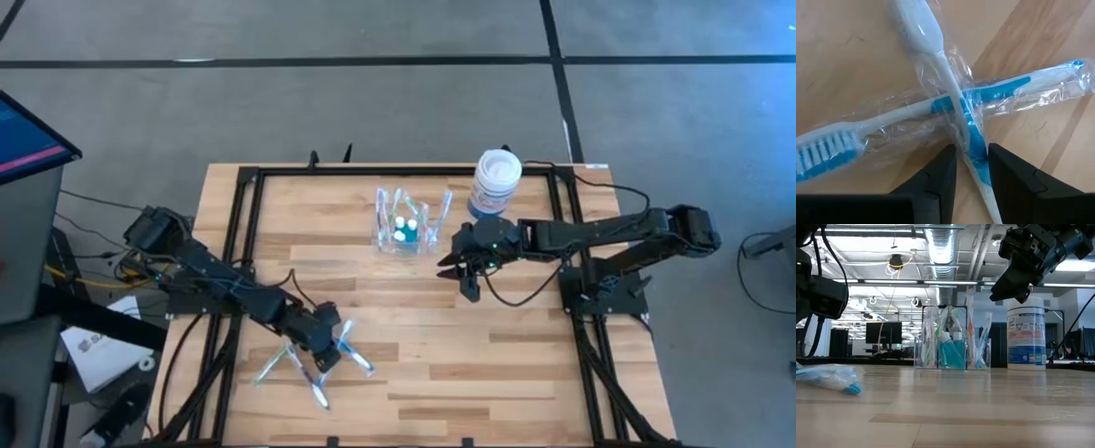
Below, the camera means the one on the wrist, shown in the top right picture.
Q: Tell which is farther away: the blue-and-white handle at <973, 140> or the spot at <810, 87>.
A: the blue-and-white handle at <973, 140>
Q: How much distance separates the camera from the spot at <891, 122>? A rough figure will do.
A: 10 cm
